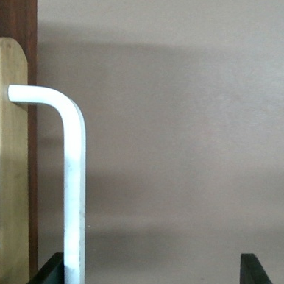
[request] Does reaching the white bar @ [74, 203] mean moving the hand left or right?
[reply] Left
